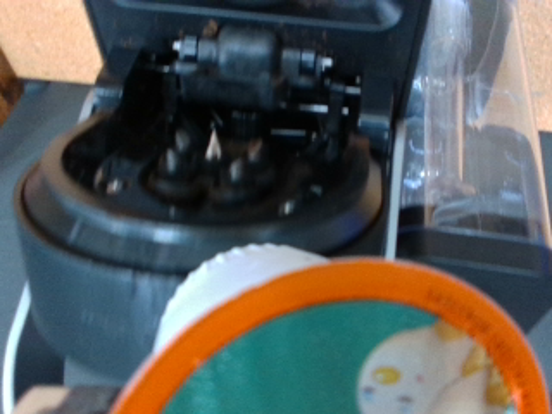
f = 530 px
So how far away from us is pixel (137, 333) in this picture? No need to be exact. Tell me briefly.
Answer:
Pixel (137, 333) has a depth from the camera of 0.12 metres.
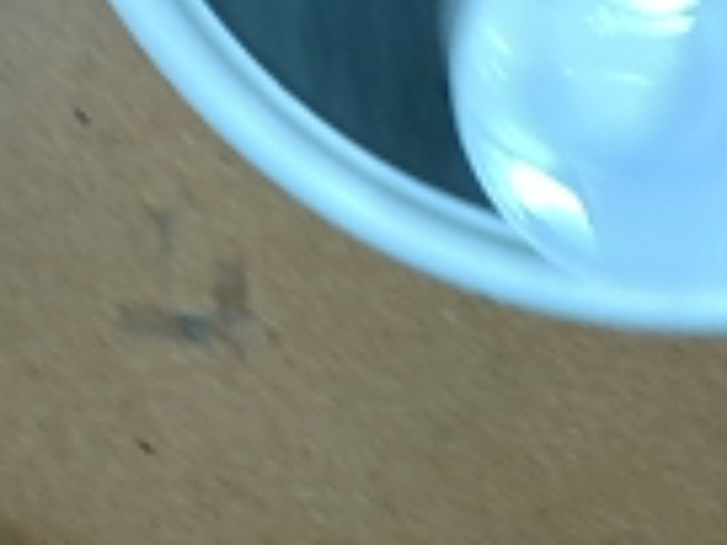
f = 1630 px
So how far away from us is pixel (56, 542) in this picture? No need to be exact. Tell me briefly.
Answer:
Pixel (56, 542) has a depth from the camera of 0.59 metres.
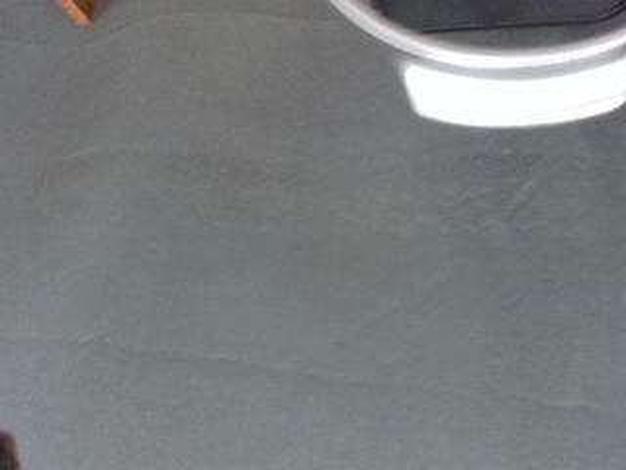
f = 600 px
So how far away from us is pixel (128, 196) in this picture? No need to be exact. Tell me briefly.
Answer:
Pixel (128, 196) has a depth from the camera of 0.42 metres.
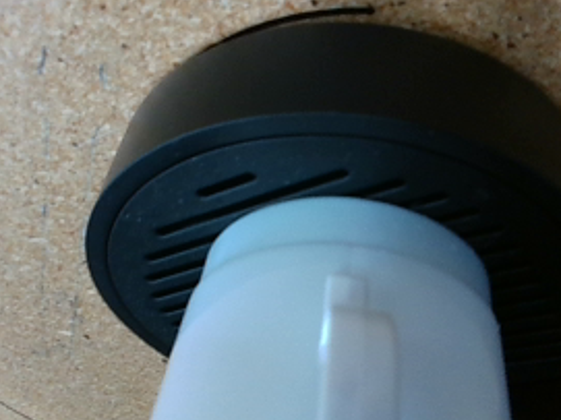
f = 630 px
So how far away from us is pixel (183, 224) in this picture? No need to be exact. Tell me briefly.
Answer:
Pixel (183, 224) has a depth from the camera of 0.13 metres.
